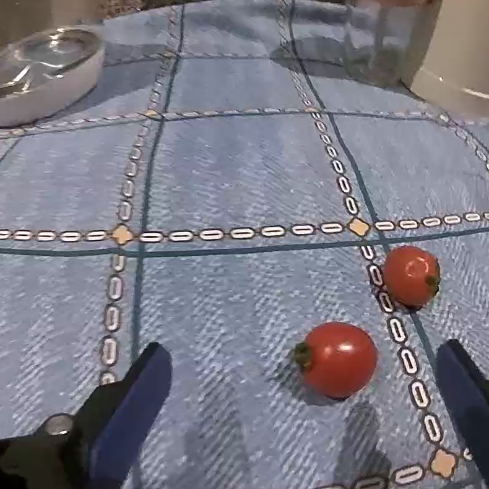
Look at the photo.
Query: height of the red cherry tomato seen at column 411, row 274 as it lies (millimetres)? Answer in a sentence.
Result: It's 20 millimetres tall.
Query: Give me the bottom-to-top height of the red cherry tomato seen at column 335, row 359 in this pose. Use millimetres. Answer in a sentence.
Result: Its top is 24 millimetres up.
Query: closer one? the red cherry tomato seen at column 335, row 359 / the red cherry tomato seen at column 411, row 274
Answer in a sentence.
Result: It looks like the red cherry tomato seen at column 335, row 359 is nearer.
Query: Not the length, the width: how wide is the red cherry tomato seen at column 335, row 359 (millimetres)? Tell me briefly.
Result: 29 millimetres or so.
